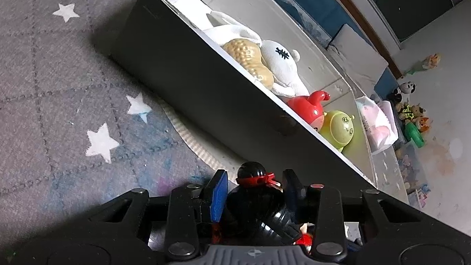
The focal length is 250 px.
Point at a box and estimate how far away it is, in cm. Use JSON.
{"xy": [162, 45], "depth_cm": 14.7}
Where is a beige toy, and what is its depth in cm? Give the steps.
Location: (245, 53)
Endpoints: (232, 39), (273, 77)
Apparent size = √((273 - 232)² + (77 - 39)²) = 56 px
True size ≈ 5.4 cm
Depth = focal length × true size / apparent size = 250 × 5.4 / 56 = 24.1 cm
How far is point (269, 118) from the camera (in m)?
0.17
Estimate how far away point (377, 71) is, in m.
1.97
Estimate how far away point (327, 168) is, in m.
0.21
